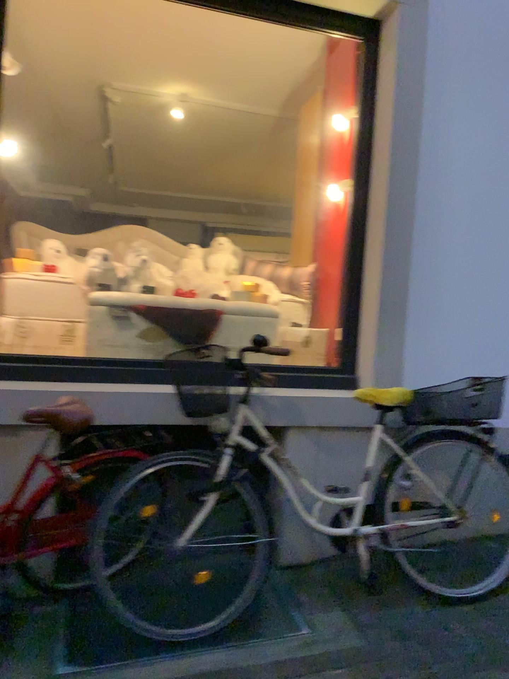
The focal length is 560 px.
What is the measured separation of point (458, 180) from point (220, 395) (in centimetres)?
169

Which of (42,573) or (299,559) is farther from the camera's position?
(299,559)

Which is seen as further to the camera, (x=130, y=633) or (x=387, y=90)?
(x=387, y=90)

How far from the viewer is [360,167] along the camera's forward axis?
9.50ft

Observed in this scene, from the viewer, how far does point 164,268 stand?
108 inches

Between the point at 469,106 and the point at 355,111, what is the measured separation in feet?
1.95

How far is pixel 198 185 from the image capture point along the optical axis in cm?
277

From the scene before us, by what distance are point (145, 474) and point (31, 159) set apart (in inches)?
59.4

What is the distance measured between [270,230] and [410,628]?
189cm

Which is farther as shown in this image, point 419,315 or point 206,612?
point 419,315

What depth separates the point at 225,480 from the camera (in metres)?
2.73

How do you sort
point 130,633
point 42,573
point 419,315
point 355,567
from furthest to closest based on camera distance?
point 419,315 > point 355,567 > point 42,573 > point 130,633

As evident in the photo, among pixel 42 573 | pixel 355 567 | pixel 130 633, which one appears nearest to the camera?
pixel 130 633

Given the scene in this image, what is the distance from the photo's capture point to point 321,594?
245cm

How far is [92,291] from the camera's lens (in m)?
2.67

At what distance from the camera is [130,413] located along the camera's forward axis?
7.93 ft

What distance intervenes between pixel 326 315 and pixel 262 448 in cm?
92

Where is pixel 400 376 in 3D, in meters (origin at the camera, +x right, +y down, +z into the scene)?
(0.75, 0.23, 2.86)

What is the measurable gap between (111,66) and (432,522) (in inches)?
156

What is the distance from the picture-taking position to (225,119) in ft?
9.16

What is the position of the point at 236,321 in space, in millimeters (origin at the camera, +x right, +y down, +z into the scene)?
(-91, -58, 2920)

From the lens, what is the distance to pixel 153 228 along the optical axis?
2717 mm

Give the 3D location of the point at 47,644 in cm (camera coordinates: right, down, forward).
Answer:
(-76, 116, 209)
